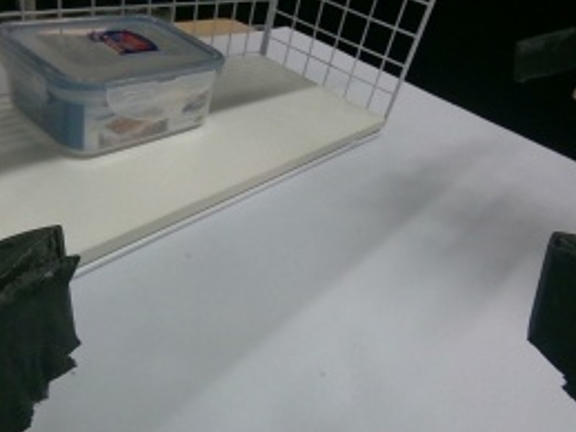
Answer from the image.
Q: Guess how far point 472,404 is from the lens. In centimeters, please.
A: 23.0
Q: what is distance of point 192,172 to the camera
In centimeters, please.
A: 30.3
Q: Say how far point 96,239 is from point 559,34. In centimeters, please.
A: 29.9
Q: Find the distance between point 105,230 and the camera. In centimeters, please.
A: 24.0
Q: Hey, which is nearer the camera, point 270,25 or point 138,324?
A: point 138,324
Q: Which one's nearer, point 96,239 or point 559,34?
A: point 96,239
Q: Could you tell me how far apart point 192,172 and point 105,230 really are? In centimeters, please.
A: 7.9
